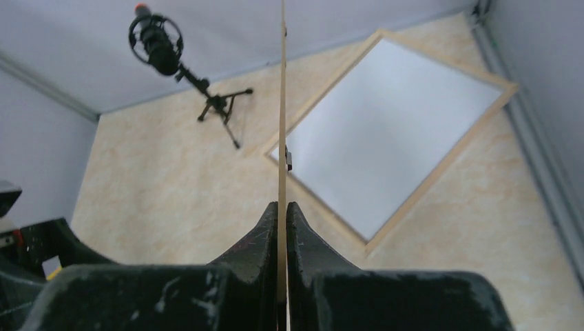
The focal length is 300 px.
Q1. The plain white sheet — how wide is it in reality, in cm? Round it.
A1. 40 centimeters

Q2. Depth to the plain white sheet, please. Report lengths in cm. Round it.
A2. 64 centimeters

